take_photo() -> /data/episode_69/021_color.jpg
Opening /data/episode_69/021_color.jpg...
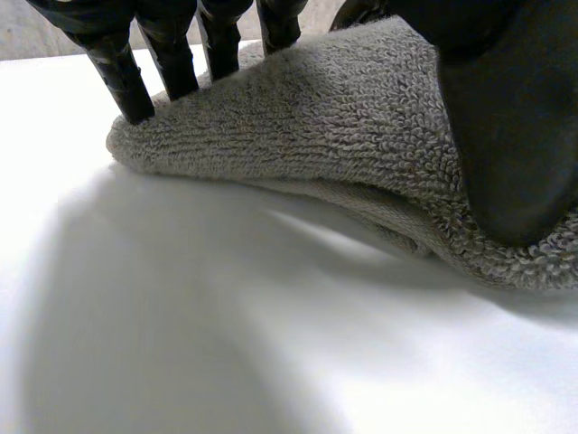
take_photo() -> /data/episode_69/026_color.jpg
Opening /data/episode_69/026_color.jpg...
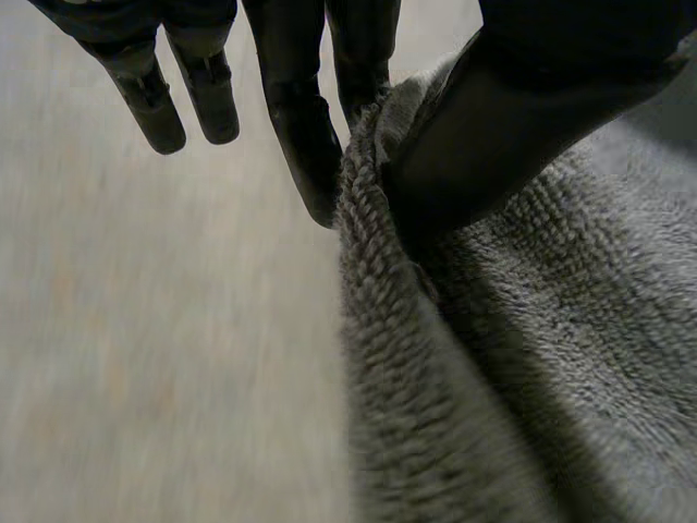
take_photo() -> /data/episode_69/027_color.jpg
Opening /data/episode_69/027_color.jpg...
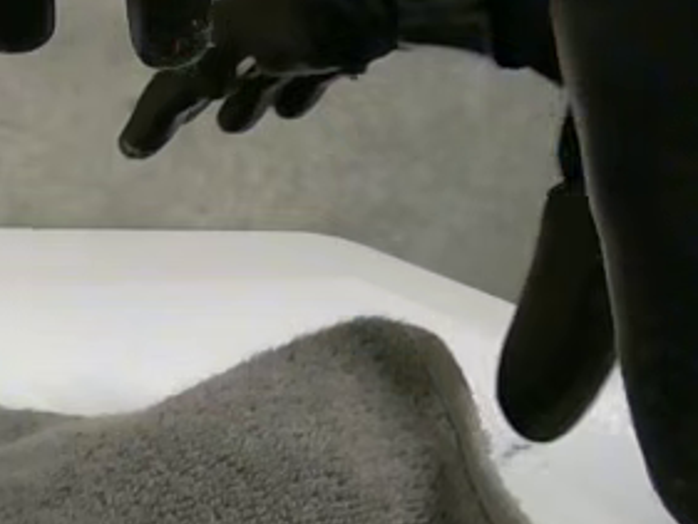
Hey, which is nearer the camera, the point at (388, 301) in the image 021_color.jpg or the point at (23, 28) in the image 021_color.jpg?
the point at (388, 301) in the image 021_color.jpg

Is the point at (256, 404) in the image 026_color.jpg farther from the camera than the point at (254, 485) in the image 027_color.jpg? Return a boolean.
true

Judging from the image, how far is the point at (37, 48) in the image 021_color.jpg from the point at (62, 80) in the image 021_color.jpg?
0.140 m

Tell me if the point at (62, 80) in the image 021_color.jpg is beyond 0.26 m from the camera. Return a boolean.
true

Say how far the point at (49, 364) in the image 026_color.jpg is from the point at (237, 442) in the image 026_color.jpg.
0.261 m

